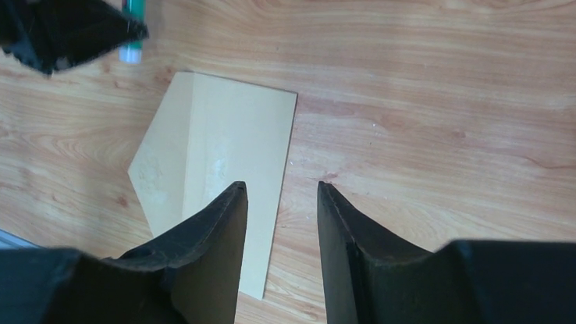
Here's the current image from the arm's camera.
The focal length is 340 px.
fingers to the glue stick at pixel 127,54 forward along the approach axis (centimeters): 18.8
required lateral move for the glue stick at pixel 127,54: left
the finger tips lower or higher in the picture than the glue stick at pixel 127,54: lower
